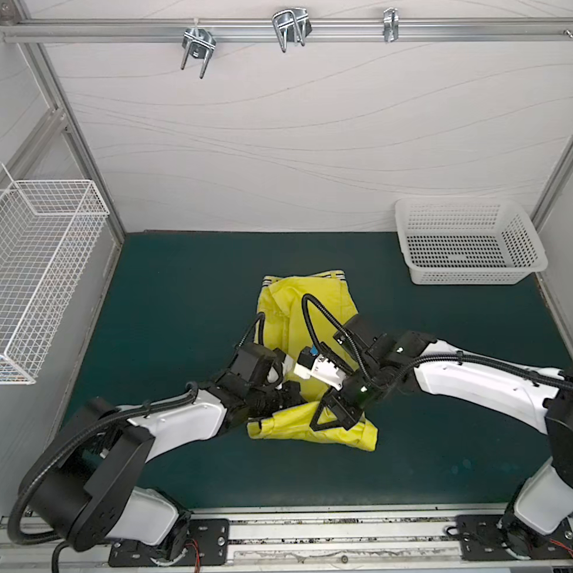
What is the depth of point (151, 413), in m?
0.526
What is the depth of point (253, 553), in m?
0.744
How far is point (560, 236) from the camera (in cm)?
112.2
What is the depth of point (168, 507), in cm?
62.9
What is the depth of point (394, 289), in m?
1.116
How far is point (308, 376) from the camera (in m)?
0.747
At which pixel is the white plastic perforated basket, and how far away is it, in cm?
(494, 242), 121.4 cm
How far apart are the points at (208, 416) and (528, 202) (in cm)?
103.2
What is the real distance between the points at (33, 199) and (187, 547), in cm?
68.4
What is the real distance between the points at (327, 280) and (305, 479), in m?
0.455
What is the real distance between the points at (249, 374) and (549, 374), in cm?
43.8
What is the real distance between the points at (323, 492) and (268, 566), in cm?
15.3
